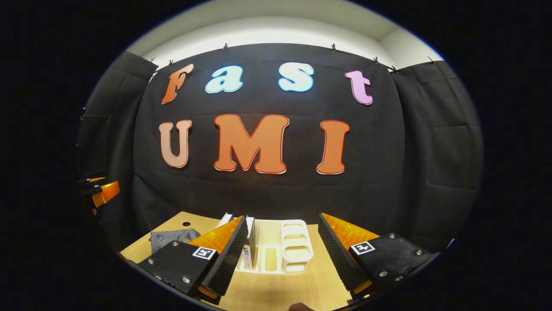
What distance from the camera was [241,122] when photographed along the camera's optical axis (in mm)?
607

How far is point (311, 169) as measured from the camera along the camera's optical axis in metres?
0.651

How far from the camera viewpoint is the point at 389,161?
64.4 cm

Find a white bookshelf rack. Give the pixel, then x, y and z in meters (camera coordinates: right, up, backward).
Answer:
[286, 250], at (0.032, -0.340, -0.357)

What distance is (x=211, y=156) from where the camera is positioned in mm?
636

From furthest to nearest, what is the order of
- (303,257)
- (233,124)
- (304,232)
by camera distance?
1. (233,124)
2. (304,232)
3. (303,257)

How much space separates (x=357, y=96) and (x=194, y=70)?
0.995 metres

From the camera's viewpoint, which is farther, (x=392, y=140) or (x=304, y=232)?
(x=392, y=140)

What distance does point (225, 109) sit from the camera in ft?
1.983

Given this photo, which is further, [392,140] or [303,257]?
[392,140]

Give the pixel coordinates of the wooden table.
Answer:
(280, 293)

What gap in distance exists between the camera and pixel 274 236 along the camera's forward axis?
52.6 cm

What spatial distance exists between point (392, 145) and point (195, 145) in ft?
3.729

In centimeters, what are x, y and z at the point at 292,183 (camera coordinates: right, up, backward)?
(7.6, -13.8, -66.6)

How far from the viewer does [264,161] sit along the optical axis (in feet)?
2.077

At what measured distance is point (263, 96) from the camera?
603mm

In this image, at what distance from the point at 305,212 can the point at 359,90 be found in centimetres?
86.6

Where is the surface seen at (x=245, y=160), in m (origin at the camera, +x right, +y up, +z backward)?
(-0.147, -0.006, -0.631)

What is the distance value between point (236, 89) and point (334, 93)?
0.507m
